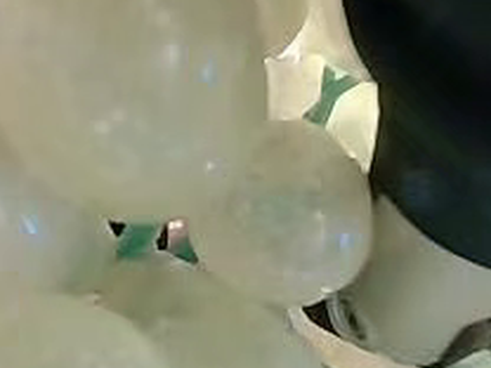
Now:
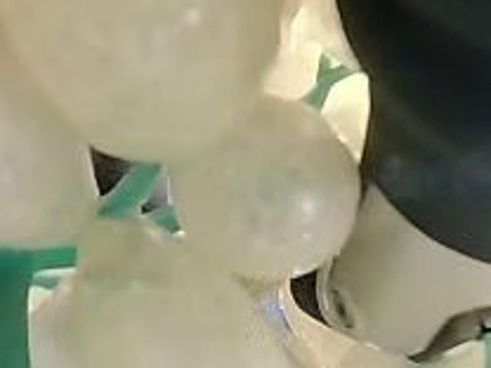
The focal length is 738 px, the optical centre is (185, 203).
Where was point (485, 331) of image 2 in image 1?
on the gripper
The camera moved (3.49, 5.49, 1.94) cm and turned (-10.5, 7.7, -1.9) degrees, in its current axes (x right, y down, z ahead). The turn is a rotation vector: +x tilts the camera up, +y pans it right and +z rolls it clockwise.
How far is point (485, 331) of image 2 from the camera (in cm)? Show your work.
In image 1: it moves with the camera, so can't triangulate
Depth ≈ 8.9 cm
